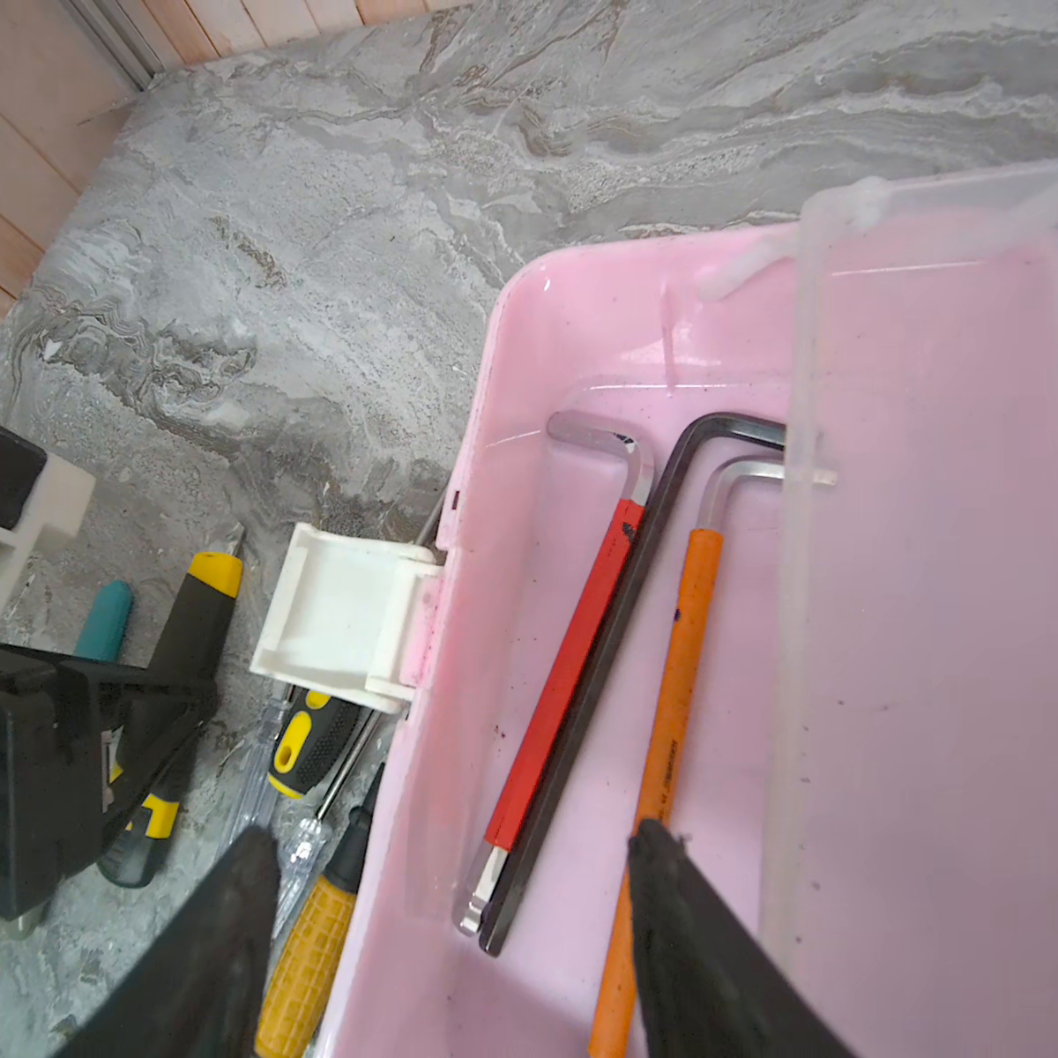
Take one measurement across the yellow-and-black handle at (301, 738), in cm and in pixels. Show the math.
Real span ≈ 2.6 cm
Endpoints: (280, 727), (338, 759)
Apparent span = √((338 - 280)² + (759 - 727)²) = 66 px
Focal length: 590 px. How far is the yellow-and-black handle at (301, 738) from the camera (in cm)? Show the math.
Depth = focal length × real span / apparent span = 590 × 2.6 / 66 = 23.2 cm
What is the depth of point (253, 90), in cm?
50.4
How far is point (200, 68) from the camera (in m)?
0.565
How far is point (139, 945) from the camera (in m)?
0.256
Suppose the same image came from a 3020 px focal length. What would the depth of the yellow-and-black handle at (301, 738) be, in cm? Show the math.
Depth = focal length × real span / apparent span = 3020 × 2.6 / 66 = 119.0 cm
